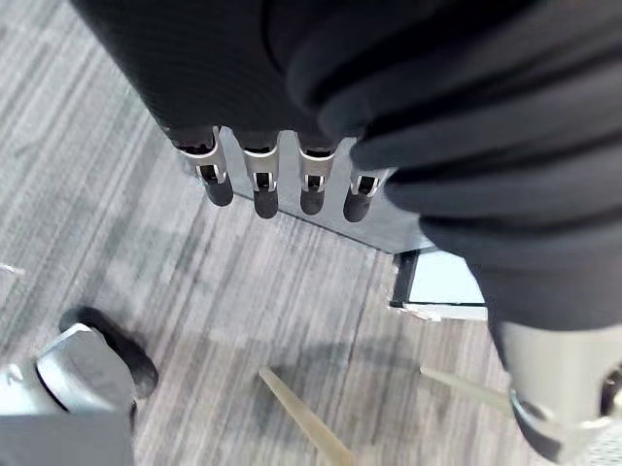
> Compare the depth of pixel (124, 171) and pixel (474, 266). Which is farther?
Pixel (124, 171)
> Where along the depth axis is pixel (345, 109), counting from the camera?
~67 millimeters
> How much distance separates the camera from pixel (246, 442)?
~571 millimeters
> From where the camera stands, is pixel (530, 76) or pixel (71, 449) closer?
Pixel (530, 76)
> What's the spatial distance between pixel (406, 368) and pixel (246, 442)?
~381 millimeters
